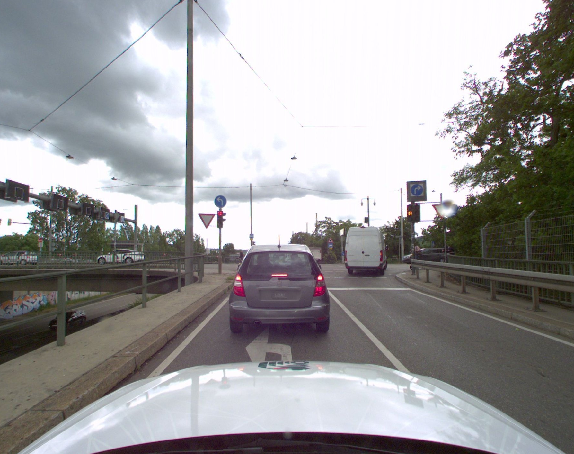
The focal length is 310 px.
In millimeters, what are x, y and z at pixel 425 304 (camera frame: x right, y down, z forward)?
(3523, 1969, 7952)

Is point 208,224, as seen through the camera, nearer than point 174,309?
No

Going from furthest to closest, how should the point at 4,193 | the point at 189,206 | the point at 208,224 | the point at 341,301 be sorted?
the point at 4,193, the point at 208,224, the point at 189,206, the point at 341,301

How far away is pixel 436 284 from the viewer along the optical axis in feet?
36.3

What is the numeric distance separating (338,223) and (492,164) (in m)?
56.8

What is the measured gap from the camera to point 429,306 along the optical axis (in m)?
7.65

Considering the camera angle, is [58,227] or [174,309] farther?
[58,227]

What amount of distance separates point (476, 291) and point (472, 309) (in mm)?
2431

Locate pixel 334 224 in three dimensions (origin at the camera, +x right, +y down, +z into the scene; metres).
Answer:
(11.01, -0.35, 73.49)

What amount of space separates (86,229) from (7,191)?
62.3 meters

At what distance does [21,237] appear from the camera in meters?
59.6

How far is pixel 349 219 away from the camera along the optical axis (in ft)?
201

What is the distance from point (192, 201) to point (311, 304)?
813cm

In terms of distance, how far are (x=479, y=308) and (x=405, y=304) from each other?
64.1 inches

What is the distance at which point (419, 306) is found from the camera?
7747 millimetres

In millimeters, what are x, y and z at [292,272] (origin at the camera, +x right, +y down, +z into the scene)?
(98, 800, 5499)

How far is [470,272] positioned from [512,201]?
7385 millimetres

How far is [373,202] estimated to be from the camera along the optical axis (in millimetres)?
29777

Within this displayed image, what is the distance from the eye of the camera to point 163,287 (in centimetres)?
1798

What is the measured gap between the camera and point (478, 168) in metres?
18.1

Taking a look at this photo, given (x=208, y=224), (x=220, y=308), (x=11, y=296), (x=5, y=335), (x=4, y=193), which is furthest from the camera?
(x=11, y=296)

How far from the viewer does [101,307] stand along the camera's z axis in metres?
46.7

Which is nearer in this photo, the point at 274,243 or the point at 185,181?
the point at 274,243
